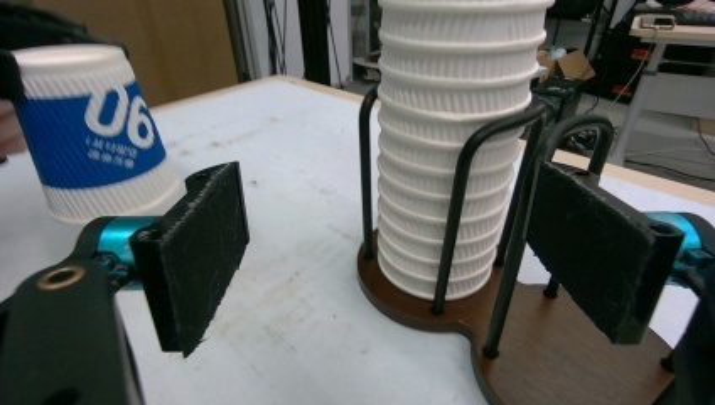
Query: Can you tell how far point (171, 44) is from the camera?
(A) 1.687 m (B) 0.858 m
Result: A
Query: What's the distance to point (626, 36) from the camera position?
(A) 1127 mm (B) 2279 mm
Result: B
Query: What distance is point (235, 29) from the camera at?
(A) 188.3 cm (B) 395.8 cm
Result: A
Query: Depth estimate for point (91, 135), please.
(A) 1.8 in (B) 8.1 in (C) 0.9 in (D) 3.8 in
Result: B
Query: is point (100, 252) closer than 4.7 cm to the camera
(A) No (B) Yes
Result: A
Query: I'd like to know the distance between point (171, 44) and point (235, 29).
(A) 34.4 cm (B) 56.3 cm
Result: A
